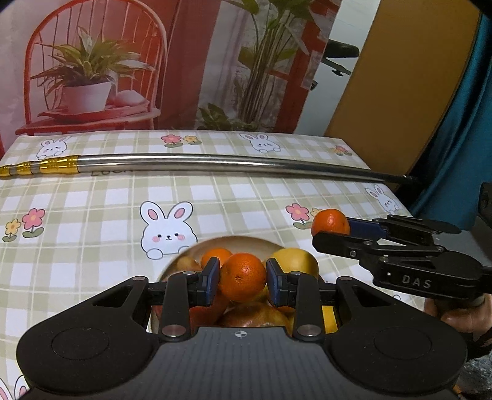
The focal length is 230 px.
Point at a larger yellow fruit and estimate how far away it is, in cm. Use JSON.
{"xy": [296, 261], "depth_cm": 19.7}
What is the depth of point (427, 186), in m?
0.537
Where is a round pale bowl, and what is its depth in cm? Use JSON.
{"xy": [246, 241], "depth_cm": 24.2}
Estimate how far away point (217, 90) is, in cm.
56.2
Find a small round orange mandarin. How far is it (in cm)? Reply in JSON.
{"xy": [242, 276], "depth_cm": 13.1}
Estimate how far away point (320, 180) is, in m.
0.406
